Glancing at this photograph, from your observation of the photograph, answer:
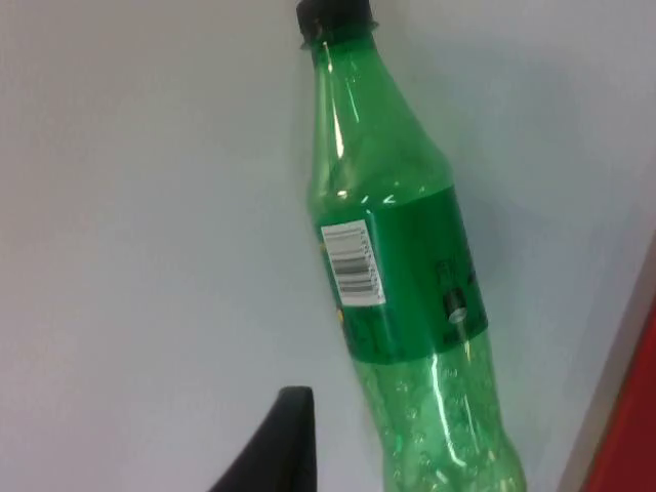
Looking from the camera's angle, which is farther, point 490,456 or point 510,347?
point 510,347

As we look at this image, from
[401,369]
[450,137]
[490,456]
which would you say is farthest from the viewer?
[450,137]

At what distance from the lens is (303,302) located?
30.1 centimetres

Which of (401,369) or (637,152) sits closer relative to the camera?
(401,369)

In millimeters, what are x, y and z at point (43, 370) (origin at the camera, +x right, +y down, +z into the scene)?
(-135, 53, 298)

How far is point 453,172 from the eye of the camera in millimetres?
295

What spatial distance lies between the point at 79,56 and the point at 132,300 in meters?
0.111

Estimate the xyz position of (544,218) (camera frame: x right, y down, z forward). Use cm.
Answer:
(10.1, -1.8, 30.1)

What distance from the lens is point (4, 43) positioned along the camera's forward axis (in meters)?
0.274

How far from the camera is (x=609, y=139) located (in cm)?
29.7

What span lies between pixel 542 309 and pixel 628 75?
0.379 ft

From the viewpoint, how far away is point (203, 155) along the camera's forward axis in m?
0.287

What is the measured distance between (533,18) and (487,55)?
0.085 ft

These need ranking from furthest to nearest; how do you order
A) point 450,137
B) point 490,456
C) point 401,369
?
point 450,137 > point 490,456 > point 401,369

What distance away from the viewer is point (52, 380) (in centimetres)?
29.9

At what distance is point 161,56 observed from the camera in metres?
0.279

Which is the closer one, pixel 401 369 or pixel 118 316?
pixel 401 369

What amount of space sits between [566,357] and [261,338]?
0.150 m

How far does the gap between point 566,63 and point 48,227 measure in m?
0.248

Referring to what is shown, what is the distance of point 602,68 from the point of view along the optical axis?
292 mm

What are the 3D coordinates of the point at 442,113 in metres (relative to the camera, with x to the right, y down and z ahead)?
(0.051, -0.066, 0.291)

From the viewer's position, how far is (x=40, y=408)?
0.987 ft

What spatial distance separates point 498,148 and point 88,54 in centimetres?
18.9
